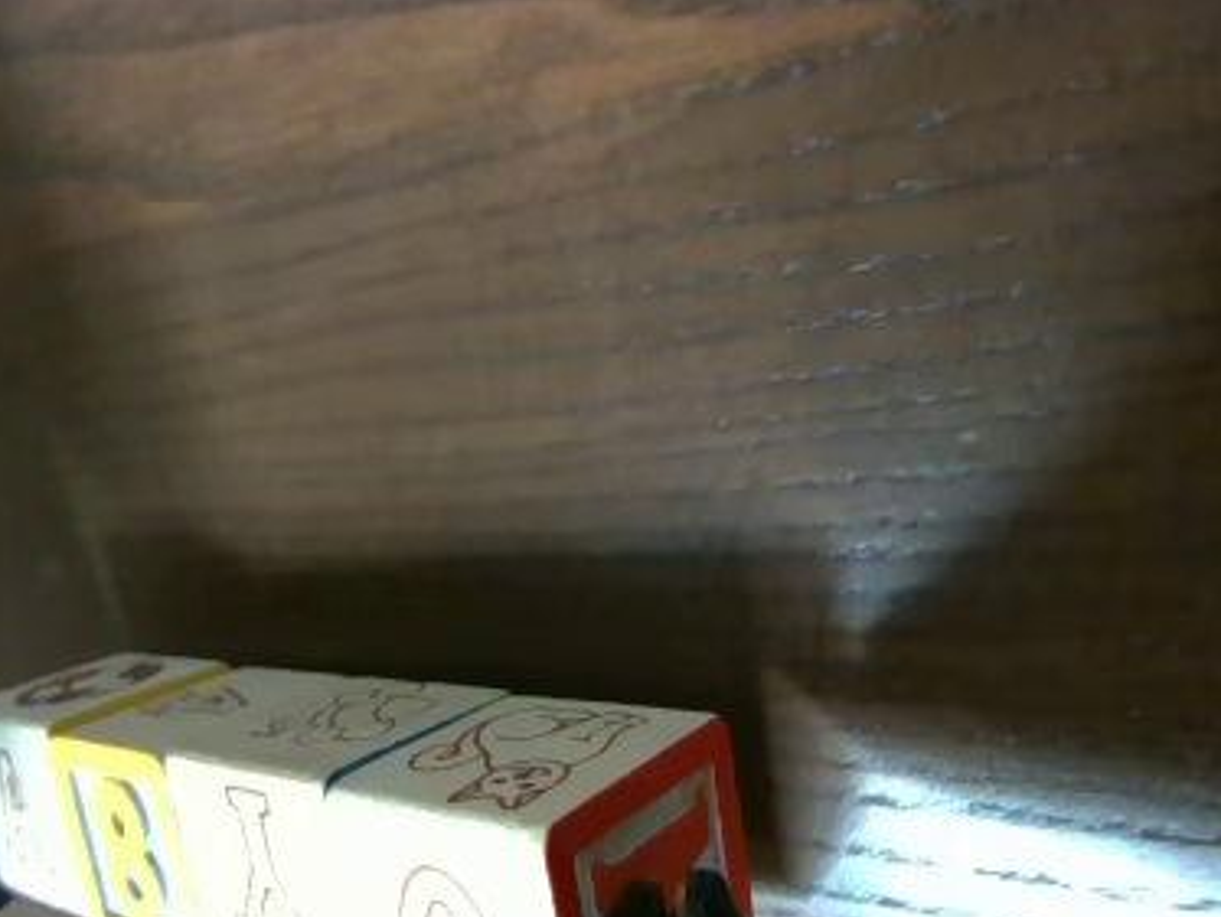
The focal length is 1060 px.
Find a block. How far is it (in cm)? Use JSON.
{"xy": [550, 804], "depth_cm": 9.3}
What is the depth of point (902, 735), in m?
0.11
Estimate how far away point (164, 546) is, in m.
0.17
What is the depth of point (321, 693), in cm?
13.5
